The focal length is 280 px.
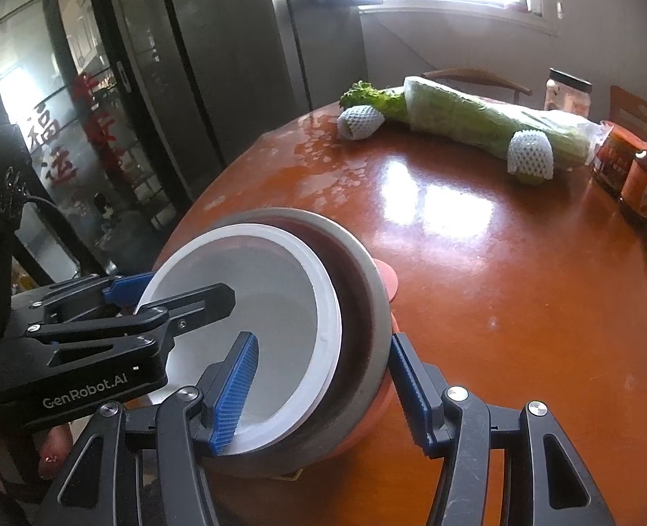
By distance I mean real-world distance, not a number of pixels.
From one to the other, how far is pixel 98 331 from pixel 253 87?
3.180 ft

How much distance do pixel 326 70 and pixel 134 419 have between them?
3.647ft

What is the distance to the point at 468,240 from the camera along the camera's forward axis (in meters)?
0.234

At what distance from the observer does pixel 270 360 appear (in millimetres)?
139

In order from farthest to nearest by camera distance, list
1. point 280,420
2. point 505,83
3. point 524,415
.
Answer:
point 505,83 → point 280,420 → point 524,415

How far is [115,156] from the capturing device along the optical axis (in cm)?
113.3

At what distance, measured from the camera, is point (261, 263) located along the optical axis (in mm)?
146

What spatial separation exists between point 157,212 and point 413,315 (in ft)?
5.934

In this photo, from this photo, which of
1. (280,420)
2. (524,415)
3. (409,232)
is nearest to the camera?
(524,415)

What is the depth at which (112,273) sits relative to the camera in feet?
3.904

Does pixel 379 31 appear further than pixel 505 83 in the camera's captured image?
Yes

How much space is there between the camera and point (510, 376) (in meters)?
0.149

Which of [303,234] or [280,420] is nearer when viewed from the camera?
[280,420]

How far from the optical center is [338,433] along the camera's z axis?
8.8 centimetres

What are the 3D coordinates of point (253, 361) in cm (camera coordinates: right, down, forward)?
(-2.9, 4.1, 11.1)

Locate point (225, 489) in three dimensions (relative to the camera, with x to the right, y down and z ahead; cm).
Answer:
(-6.1, 14.1, 12.8)

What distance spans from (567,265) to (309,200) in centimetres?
27.9

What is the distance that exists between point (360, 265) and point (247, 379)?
0.225 feet

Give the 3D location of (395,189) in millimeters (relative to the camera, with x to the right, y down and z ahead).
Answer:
(79, -81, 300)

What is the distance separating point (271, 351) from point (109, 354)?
85 millimetres

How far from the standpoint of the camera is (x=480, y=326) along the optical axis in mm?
179

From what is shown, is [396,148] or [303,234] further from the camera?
[396,148]

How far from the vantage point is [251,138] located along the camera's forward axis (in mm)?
1004
